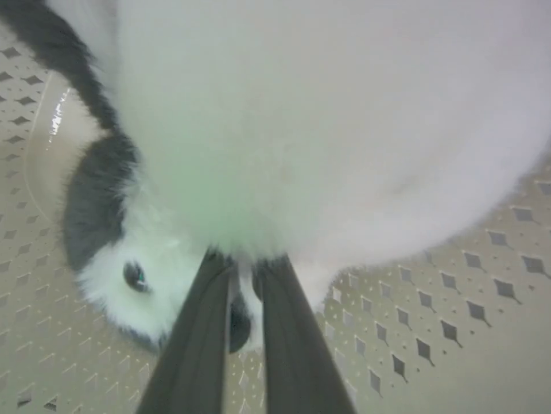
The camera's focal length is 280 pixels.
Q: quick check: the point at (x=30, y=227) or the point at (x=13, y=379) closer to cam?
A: the point at (x=13, y=379)
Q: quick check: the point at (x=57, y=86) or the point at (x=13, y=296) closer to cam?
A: the point at (x=13, y=296)
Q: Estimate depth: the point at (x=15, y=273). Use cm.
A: approximately 14.4 cm
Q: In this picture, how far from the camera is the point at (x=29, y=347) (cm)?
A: approximately 13.4 cm
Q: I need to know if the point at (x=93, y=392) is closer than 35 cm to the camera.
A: yes
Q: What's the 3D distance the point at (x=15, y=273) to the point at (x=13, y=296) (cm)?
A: approximately 1.3 cm
